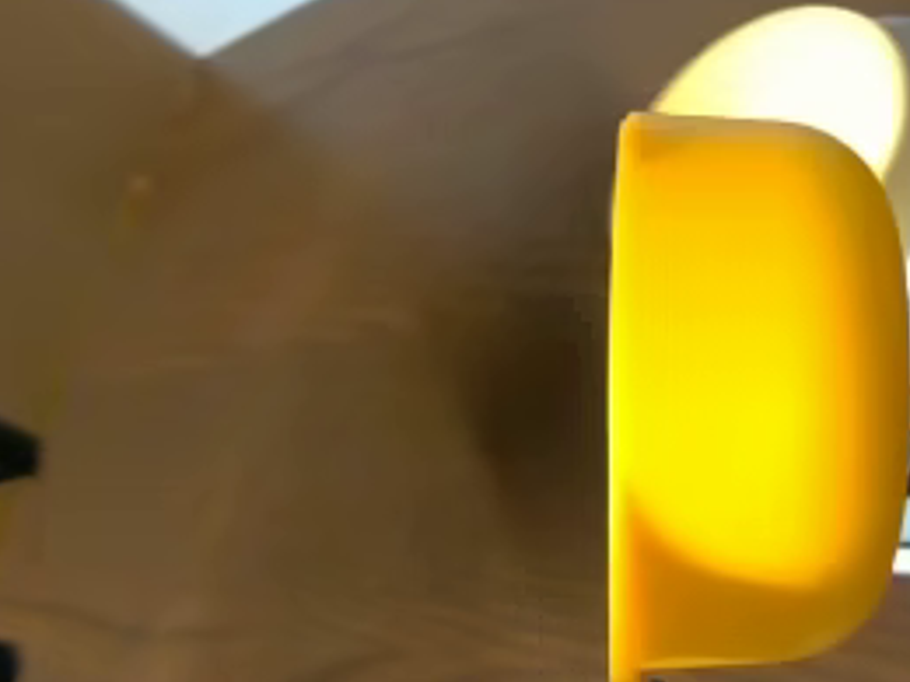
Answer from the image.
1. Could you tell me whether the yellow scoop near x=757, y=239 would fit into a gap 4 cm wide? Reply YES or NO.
YES.
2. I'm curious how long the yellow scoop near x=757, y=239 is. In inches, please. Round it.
About 2 in, I think.
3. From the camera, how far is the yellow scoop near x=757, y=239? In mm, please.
Approximately 102 mm.
